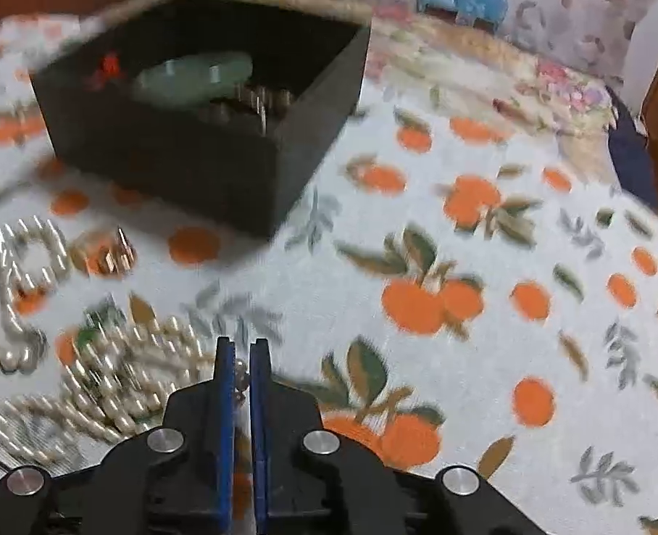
Checking the spot at (513, 232) against the spot at (274, 326), the farther from the camera turns out to be the spot at (513, 232).
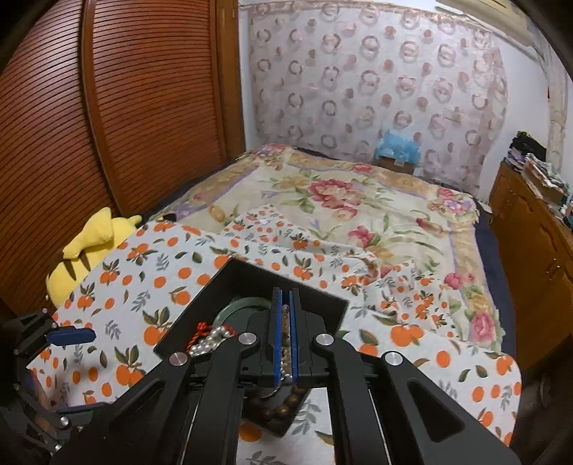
Checking the spot at (318, 274) against the spot at (419, 236), the farther from the camera turns out to be the spot at (419, 236).
